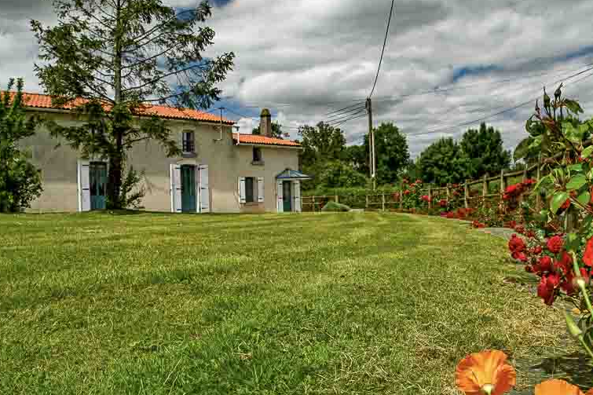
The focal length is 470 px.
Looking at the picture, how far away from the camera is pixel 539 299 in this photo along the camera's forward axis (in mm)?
3209

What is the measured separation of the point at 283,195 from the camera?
2453 centimetres

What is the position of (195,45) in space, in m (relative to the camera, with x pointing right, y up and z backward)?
(-3.04, 4.59, -14.32)

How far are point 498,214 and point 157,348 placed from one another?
8729 millimetres

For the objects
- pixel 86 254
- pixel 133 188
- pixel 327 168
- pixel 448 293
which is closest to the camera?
pixel 448 293

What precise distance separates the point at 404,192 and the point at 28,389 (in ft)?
61.7

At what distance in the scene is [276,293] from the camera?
127 inches

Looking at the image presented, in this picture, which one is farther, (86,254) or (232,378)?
(86,254)

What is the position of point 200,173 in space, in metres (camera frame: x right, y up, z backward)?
(-4.11, 1.02, -20.53)

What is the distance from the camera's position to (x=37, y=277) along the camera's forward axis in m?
3.67

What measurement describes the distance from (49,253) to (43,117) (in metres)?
11.9

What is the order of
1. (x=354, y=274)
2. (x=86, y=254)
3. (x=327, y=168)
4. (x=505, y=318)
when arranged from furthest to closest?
(x=327, y=168) > (x=86, y=254) > (x=354, y=274) > (x=505, y=318)

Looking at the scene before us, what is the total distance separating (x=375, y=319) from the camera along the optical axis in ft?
8.53

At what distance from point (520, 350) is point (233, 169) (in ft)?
67.0

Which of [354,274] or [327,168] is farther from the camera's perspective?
[327,168]

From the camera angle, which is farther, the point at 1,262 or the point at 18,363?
the point at 1,262

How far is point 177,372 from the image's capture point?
1984 millimetres

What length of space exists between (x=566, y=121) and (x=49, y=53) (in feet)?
45.5

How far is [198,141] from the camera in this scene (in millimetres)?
20848

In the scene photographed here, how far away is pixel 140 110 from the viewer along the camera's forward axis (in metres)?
14.4

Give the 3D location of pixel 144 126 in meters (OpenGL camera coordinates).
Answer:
(-4.45, 2.09, -14.00)

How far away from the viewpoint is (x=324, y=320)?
2586 millimetres

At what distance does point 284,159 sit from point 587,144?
75.1 ft
